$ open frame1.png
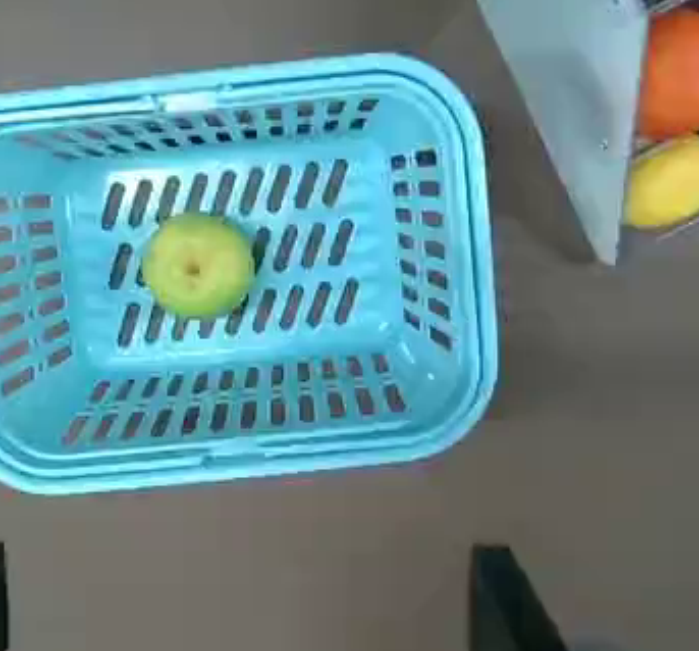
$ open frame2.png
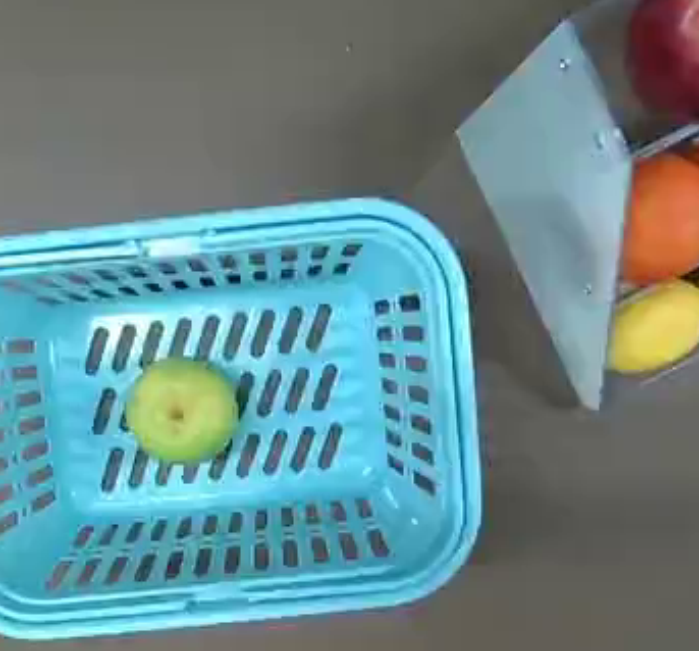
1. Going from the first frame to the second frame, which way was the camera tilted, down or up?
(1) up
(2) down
1
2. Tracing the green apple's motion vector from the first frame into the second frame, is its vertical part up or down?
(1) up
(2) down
2
